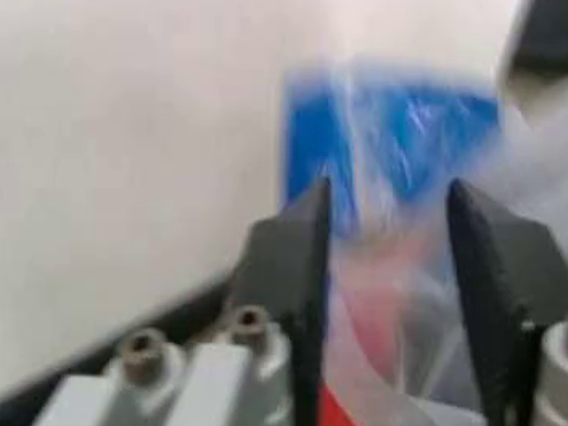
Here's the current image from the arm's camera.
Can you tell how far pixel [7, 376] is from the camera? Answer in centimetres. 46.9 centimetres.
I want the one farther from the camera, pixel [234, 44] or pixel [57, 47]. Pixel [234, 44].
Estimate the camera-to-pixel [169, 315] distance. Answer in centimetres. 53.7 centimetres.
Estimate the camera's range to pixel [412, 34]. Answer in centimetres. 53.8 centimetres.
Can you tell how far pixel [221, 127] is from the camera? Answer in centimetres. 45.8 centimetres.
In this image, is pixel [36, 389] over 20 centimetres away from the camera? Yes.
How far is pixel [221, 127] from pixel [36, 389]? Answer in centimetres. 24.3 centimetres.
